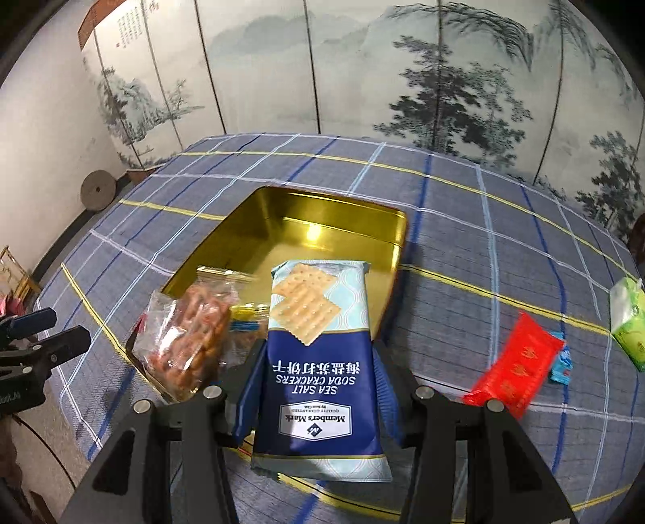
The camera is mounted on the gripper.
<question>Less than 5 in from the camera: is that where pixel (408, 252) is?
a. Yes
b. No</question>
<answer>b</answer>
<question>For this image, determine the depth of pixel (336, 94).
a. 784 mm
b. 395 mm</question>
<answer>a</answer>
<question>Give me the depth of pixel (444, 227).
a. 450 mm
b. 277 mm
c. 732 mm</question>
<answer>b</answer>
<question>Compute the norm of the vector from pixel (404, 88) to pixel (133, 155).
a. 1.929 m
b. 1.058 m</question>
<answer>a</answer>
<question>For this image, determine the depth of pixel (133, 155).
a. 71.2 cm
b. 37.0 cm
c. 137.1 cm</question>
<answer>c</answer>
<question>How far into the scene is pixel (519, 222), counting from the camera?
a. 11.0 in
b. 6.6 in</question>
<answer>a</answer>
